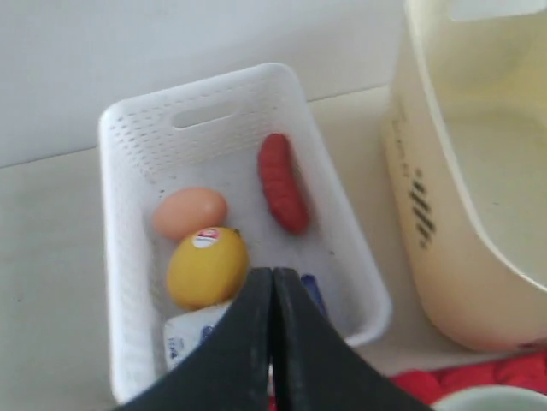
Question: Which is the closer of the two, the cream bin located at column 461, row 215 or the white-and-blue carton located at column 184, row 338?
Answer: the cream bin

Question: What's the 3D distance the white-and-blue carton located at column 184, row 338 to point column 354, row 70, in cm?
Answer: around 27.8 centimeters

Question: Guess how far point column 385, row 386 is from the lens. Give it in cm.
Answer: around 6.5 centimeters

